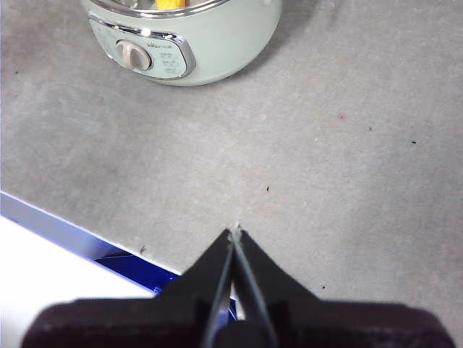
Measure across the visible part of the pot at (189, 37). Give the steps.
Actual size ≈ 20.1 cm
Opposite edges: (99, 43), (268, 43)
Apparent size = 268 - 99 = 169 px
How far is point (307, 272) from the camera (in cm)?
36.2
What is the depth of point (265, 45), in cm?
41.9
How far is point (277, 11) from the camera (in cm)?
39.9
